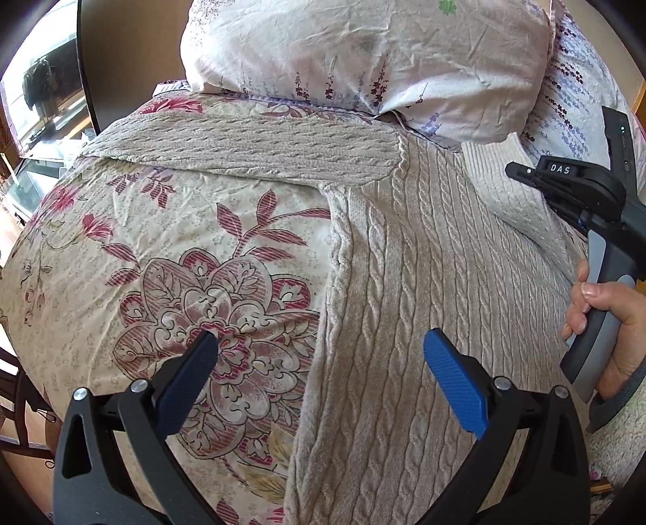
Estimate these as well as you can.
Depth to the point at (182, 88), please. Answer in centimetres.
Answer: 28.0 centimetres
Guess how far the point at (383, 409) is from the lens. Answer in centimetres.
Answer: 12.3 centimetres
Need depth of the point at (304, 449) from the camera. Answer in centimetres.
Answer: 10.2 centimetres
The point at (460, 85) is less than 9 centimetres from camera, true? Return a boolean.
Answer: false
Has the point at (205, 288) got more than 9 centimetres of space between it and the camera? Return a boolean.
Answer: true
